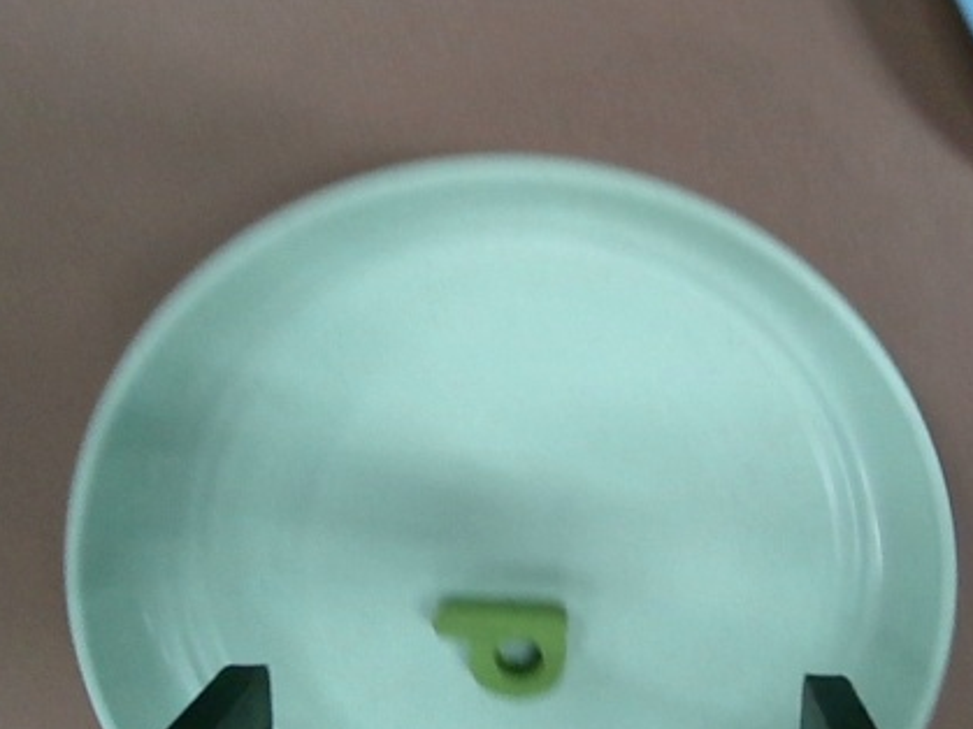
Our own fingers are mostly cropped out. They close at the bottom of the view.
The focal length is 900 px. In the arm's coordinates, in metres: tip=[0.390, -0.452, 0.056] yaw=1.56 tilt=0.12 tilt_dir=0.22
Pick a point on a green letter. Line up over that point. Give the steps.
Green letter: at (507, 641)
Going straight down, the gripper lands at: (546, 587)
Gap right in the picture ≈ -0.010 m
Gap up in the picture ≈ -0.015 m
Picture right, in the arm's axes = (cos(yaw), sin(yaw)) = (cos(1.56), sin(1.56)) = (0.011, 1.000)
Picture up, in the arm's axes = (-sin(yaw), cos(yaw)) = (-1.000, 0.011)
Move = gap right × picture right + gap up × picture up = -0.010 × (0.011, 1.000) + (-0.015) × (-1.000, 0.011) = (0.015, -0.010) m
Target = tip + move = (0.390, -0.452) + (0.015, -0.010) = (0.405, -0.462) m
Length of the move = √(0.015² + (-0.010)²) = 0.018 m
Lined up before moving (within 0.02 m)? 0.018 < 0.02, so yes
